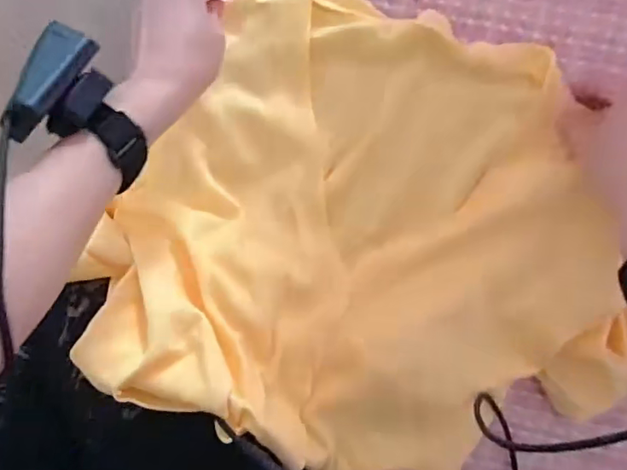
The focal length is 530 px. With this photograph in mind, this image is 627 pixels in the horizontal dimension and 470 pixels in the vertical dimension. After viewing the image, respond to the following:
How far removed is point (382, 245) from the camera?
1.559ft

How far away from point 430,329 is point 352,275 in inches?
3.27

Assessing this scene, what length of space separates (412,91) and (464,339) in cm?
21.4

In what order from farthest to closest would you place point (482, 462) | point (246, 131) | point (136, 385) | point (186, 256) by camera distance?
1. point (482, 462)
2. point (246, 131)
3. point (186, 256)
4. point (136, 385)

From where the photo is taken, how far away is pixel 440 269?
48.3cm

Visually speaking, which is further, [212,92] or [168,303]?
[212,92]

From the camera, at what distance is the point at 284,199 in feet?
1.506

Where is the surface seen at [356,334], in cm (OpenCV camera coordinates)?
(3.3, 8.7, 46.6)

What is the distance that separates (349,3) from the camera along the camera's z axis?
0.461 meters

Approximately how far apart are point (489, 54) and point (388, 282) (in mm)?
199

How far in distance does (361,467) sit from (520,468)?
0.510 ft

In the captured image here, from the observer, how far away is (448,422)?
486 millimetres

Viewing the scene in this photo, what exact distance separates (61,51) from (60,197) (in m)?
0.086

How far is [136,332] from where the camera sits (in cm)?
37.6

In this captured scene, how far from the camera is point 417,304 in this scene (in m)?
0.478

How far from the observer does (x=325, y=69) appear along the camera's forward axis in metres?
0.455

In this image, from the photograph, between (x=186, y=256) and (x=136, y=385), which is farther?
(x=186, y=256)

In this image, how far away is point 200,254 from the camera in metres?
0.416

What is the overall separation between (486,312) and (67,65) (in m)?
0.378

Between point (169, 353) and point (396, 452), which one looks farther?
point (396, 452)

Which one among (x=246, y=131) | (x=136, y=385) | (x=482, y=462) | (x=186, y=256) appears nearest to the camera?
(x=136, y=385)

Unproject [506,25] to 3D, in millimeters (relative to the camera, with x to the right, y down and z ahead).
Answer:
(151, -168, 476)

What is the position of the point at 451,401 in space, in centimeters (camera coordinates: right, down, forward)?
(11.6, 14.6, 48.2)
